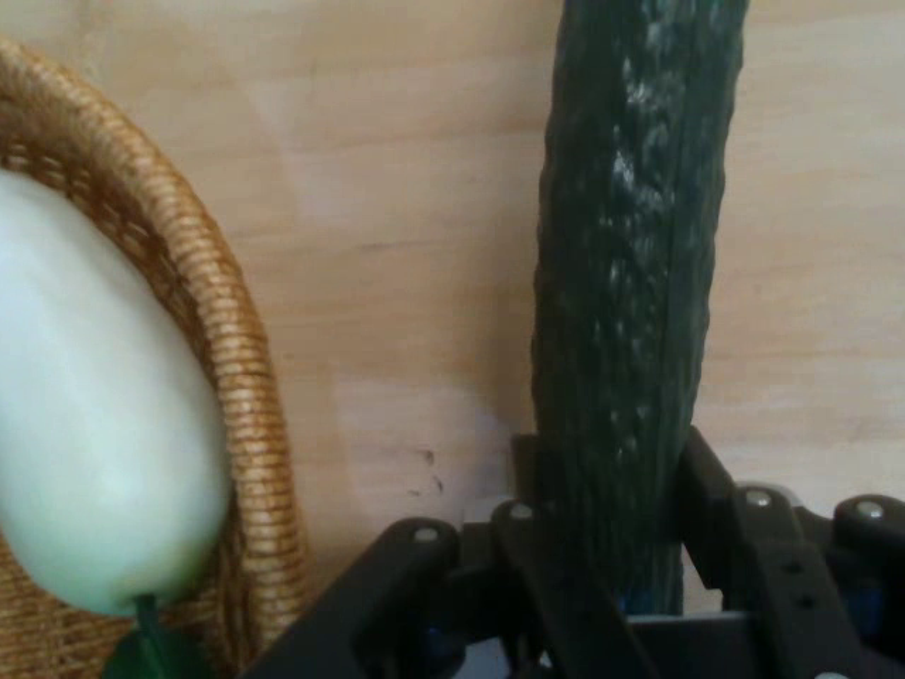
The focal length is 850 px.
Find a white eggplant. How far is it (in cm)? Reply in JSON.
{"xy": [115, 466], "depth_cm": 19.4}
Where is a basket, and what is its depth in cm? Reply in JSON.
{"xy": [64, 137], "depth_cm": 21.6}
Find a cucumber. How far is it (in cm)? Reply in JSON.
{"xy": [637, 395], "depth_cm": 15.6}
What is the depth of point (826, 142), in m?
0.231
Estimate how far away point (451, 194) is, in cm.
24.5
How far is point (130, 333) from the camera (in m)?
0.211
